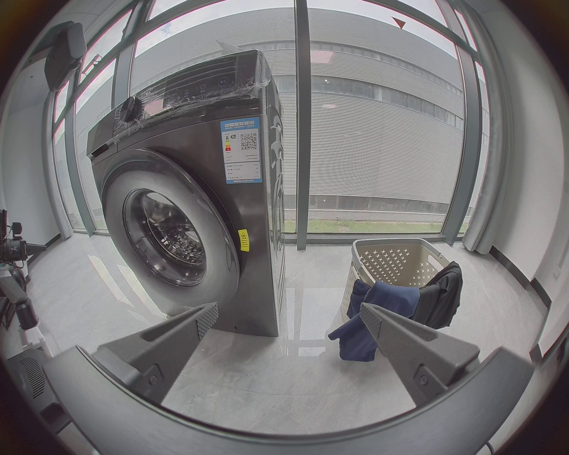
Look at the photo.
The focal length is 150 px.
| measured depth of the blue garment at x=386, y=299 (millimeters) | 322 |
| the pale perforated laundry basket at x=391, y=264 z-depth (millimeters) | 593 |
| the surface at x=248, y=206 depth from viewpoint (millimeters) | 283 |
